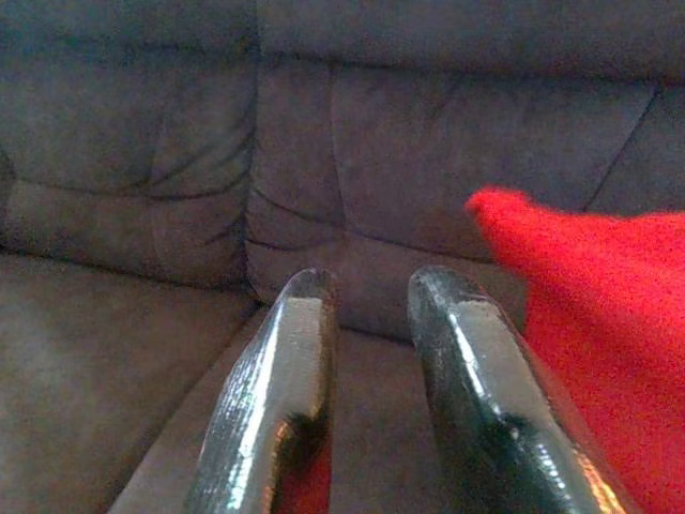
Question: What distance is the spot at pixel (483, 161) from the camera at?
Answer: 441mm

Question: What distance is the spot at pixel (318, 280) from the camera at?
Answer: 87mm

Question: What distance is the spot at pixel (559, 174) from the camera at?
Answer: 423mm

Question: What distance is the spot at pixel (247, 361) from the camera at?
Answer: 65mm

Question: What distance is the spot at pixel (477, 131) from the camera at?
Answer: 437mm

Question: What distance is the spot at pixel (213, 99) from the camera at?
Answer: 514mm

